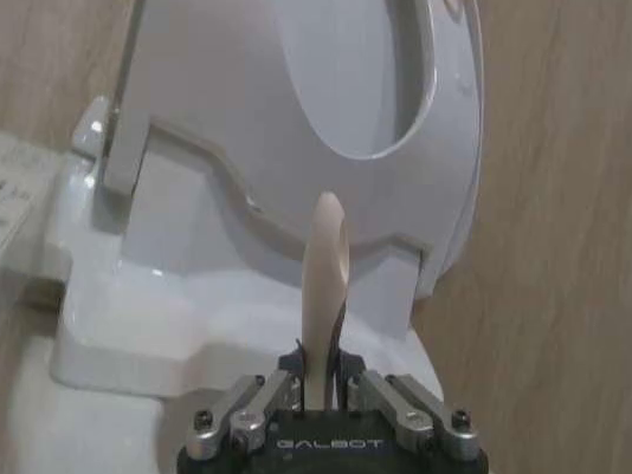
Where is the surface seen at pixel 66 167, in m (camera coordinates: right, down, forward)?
(-0.220, -0.046, 0.334)

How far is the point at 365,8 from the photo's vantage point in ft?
1.442

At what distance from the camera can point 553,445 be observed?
1.870 feet

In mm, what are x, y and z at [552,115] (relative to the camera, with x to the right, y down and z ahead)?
(409, -158, 677)

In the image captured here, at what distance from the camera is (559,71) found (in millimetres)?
683

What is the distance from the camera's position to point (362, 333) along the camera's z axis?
0.408m

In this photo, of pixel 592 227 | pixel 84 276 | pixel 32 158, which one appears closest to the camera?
pixel 84 276

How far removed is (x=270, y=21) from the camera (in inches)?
12.09

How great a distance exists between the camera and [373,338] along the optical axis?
0.411 meters

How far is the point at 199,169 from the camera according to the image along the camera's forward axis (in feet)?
1.054

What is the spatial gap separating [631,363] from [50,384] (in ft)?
2.145

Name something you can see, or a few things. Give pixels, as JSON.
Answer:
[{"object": "brush handle", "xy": [323, 277]}]

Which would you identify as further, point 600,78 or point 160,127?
point 600,78

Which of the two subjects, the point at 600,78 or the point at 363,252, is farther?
the point at 600,78

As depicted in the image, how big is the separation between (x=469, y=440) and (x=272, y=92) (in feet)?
0.838

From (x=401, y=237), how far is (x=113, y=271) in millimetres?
279

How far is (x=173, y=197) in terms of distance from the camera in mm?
317

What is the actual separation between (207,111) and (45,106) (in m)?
0.355
